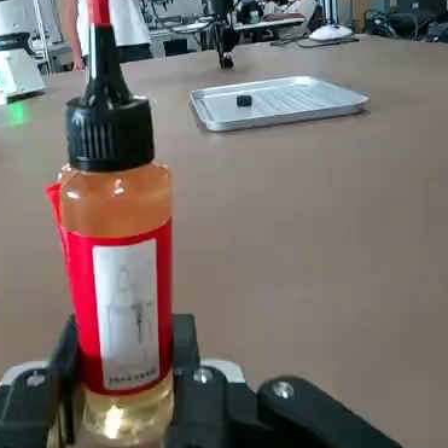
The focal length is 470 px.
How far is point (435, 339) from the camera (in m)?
0.182
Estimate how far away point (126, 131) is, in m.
0.112
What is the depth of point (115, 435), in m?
0.133
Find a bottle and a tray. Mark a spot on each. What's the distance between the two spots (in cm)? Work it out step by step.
Bottle: pixel (114, 192), depth ≈ 11.2 cm
Tray: pixel (285, 100), depth ≈ 64.9 cm
Gap across the image ≈ 21.1 cm
Depth gap = 64.9 − 11.2 = 53.7 cm
Straight-line distance = √(gap across the image² + depth gap²) = √(21.1² + 53.7²) = 57.7 cm
